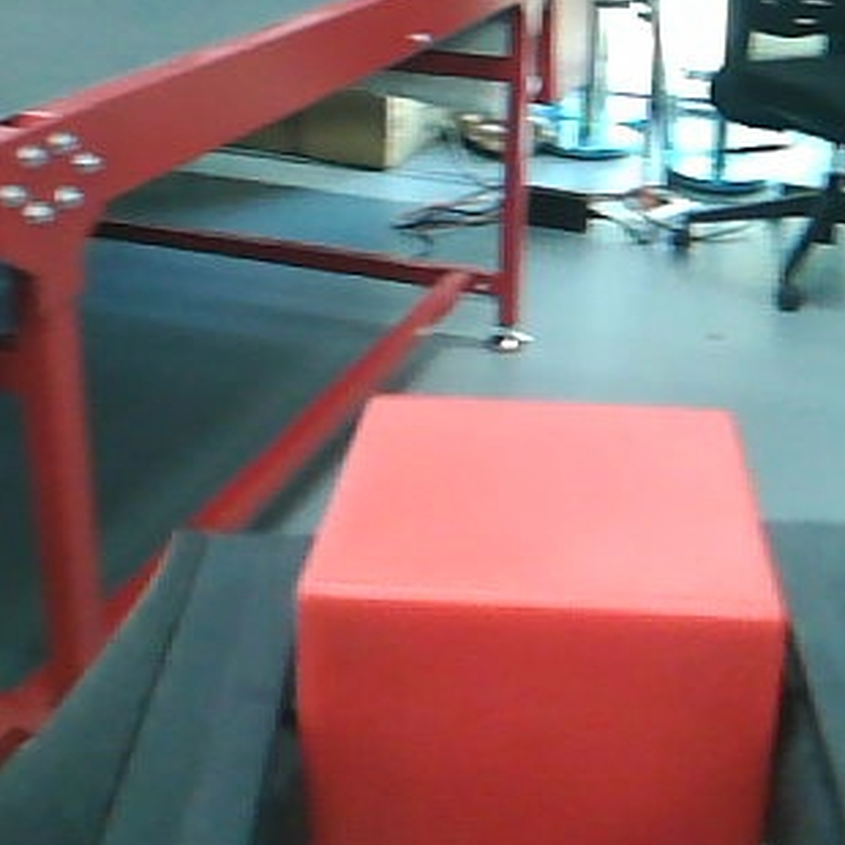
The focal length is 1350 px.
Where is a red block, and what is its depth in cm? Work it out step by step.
Pixel: (541, 641)
Edge pixels: (298, 671), (780, 671)
Size in pixels = 780 - 298 = 482 px
Physical size: about 3.1 cm
Distance from the camera = focal length * physical size / size in pixels = 1350 * 3.1 / 482 = 8.7 cm
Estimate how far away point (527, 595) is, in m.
0.084
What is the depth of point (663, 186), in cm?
352.8
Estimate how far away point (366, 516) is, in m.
0.093
